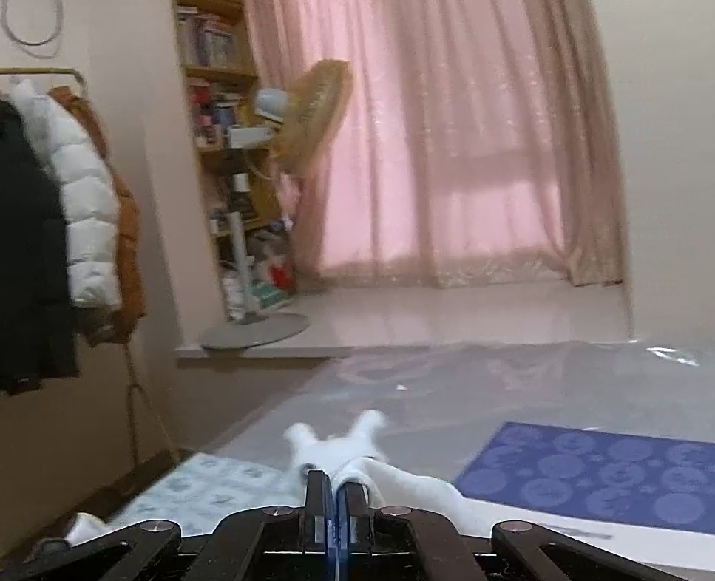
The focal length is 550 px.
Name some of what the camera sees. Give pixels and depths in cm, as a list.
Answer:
- blue-lidded box [614,478]: 59.0 cm

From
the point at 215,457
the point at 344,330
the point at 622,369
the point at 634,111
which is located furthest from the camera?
the point at 344,330

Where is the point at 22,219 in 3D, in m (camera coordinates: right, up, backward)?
(-0.705, 0.169, -1.016)

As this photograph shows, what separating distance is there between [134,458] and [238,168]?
1071mm

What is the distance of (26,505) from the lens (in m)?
1.390

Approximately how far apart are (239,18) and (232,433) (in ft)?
6.718

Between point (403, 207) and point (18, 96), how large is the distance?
1.505 metres

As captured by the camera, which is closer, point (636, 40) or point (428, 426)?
point (428, 426)

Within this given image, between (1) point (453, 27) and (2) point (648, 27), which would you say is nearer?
(2) point (648, 27)

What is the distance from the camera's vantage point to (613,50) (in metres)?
1.124

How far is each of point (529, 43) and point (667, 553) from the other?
1.891 metres

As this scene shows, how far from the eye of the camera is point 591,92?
1752mm

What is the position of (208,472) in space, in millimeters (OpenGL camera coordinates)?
(-250, -304, -872)

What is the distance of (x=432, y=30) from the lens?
6.614 feet

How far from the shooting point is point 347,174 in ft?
7.539

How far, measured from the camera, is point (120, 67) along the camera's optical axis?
67.43 inches

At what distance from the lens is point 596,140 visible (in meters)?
1.767

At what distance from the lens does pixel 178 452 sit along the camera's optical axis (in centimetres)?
196.5
